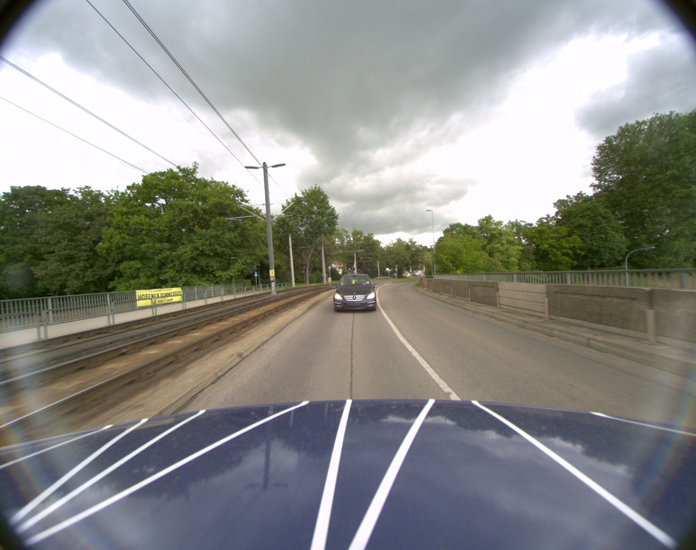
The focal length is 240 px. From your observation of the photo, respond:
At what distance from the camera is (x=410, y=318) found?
26.2 ft

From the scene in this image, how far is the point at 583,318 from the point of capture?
5.14m

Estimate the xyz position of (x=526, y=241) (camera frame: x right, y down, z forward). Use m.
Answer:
(37.82, -7.82, 52.06)

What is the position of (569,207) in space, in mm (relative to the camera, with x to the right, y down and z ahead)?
(47124, -15108, 52357)

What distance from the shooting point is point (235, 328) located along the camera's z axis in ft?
25.6

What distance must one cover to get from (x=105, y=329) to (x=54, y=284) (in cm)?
3167

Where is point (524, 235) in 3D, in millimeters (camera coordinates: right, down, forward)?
(38239, -9175, 53248)

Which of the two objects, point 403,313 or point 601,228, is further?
point 601,228

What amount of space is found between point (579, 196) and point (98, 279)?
9537 centimetres

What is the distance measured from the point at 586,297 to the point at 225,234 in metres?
31.1

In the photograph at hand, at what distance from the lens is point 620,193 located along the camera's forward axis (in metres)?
54.4

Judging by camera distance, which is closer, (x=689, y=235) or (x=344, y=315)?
(x=344, y=315)

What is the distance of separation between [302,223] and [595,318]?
39.1 metres

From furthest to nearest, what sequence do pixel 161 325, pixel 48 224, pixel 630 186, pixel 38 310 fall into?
1. pixel 630 186
2. pixel 48 224
3. pixel 38 310
4. pixel 161 325

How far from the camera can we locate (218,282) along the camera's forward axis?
25584 millimetres

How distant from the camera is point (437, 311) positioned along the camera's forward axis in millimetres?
9155

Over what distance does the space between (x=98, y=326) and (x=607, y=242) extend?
239 ft

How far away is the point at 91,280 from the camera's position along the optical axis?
27.9m

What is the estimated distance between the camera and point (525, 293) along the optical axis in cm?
687

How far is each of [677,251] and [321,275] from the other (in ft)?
239

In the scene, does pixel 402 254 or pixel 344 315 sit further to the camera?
pixel 402 254

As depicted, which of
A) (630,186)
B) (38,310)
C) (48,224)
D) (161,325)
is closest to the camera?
(161,325)

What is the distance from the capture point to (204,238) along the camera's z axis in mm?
23594
